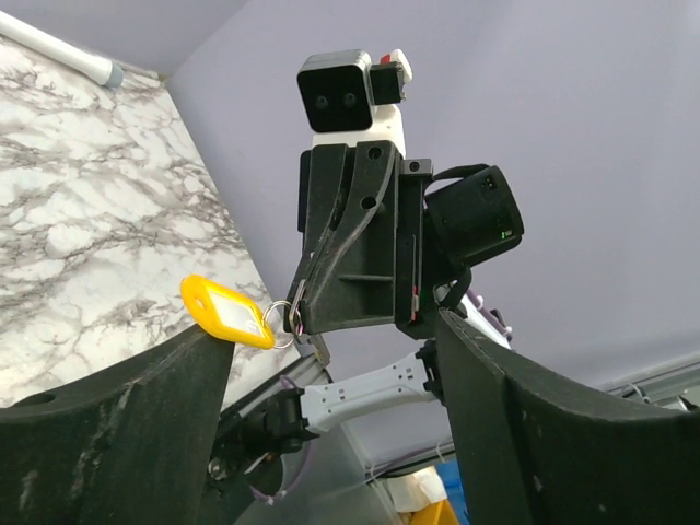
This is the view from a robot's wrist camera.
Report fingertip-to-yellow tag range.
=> 0.039m from the fingertips.
